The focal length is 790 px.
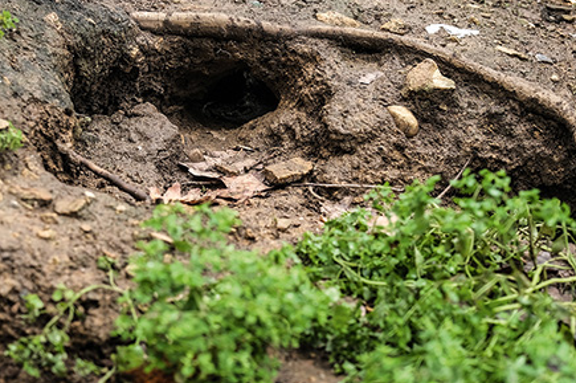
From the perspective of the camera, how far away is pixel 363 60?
3.72 meters

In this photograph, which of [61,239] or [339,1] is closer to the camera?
[61,239]

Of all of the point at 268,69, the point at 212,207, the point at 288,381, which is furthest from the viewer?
the point at 268,69

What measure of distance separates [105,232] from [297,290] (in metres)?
0.74

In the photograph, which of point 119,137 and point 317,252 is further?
point 119,137

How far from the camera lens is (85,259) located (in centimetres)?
251

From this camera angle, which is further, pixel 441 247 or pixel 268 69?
pixel 268 69

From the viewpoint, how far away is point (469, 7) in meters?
4.27

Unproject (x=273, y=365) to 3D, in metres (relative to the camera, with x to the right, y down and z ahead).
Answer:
(-0.04, 0.48, 2.20)

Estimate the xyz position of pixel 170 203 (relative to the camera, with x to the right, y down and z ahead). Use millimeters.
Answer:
(-466, 47, 3111)

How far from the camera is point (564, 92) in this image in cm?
370

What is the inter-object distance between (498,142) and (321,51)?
906 millimetres

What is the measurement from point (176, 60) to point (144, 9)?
28cm

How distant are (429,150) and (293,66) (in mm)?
771

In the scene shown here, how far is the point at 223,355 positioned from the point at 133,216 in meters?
0.89

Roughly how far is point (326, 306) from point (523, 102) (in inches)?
67.6

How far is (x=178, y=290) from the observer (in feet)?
6.86

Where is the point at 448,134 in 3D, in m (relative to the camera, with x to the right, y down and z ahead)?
(0.71, -0.25, 3.52)

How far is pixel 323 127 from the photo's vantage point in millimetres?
3521

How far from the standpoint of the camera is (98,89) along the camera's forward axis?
358 centimetres

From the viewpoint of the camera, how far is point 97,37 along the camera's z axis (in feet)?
11.3

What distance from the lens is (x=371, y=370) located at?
228cm

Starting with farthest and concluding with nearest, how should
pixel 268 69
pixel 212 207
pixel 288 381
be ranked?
1. pixel 268 69
2. pixel 212 207
3. pixel 288 381
